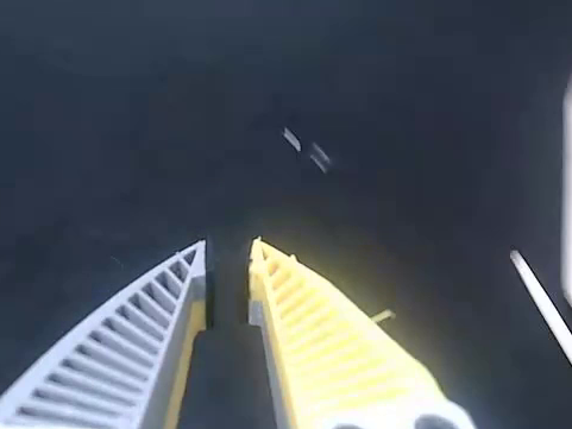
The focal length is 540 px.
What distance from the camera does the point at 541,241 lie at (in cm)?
24.3

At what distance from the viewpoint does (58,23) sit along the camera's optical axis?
0.313 meters

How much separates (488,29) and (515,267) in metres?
0.177

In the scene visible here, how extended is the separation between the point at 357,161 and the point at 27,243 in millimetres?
152

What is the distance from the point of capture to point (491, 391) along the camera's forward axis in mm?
201

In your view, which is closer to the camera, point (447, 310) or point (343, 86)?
point (447, 310)

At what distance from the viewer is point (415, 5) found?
1.149ft

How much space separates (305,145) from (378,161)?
0.037m

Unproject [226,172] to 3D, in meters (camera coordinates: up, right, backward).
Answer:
(0.020, -0.028, -0.254)

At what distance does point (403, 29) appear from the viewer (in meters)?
0.333

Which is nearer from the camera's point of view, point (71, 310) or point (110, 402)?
point (110, 402)

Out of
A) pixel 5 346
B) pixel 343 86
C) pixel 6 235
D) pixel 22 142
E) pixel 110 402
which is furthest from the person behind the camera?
pixel 343 86

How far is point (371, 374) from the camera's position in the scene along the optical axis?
91mm

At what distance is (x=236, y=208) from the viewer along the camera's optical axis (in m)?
0.240

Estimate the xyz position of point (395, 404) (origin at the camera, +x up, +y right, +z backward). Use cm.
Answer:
(-2.8, 1.6, -8.4)

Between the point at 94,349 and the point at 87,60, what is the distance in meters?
0.243

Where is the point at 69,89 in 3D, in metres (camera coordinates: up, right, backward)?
(0.066, -0.114, -0.280)

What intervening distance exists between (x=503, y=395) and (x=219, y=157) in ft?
0.506

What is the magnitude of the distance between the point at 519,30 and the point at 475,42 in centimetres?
3.4

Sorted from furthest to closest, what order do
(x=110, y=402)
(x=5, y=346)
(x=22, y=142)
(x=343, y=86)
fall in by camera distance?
(x=343, y=86) → (x=22, y=142) → (x=5, y=346) → (x=110, y=402)

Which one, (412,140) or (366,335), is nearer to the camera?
(366,335)

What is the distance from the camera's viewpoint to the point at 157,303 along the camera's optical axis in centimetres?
11.1

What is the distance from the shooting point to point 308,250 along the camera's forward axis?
230mm
